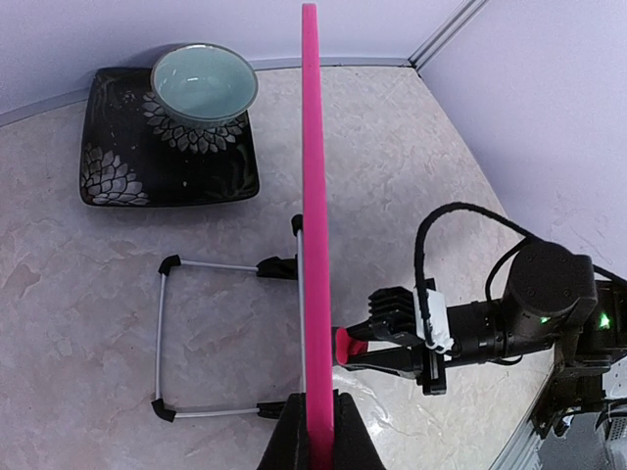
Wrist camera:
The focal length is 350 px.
In camera coordinates, pixel (450, 347) has a depth of 238 mm.
The distance from the camera to pixel (170, 163) is 353 mm.
Pixel (170, 163) lies at a distance from pixel (72, 113) of about 148 mm.
